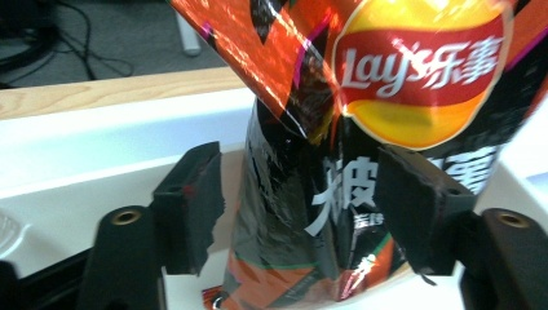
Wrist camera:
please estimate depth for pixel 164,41 51.8in
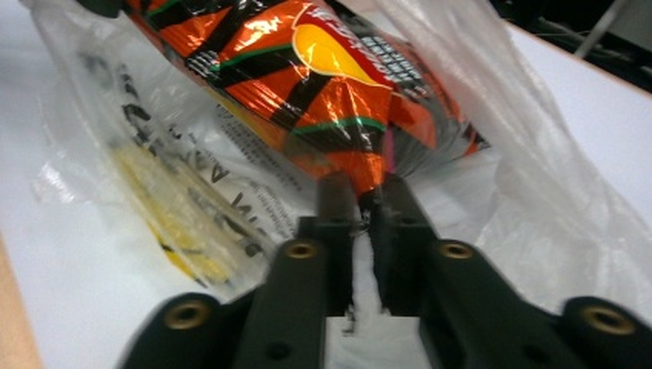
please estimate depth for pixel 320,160 4.5in
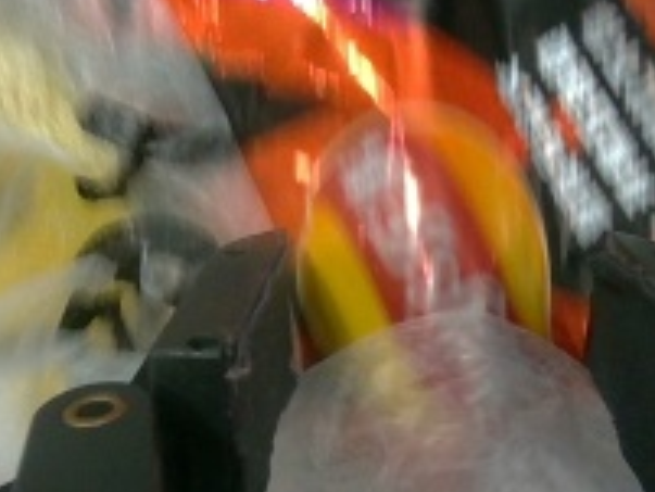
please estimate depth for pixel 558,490 4.6in
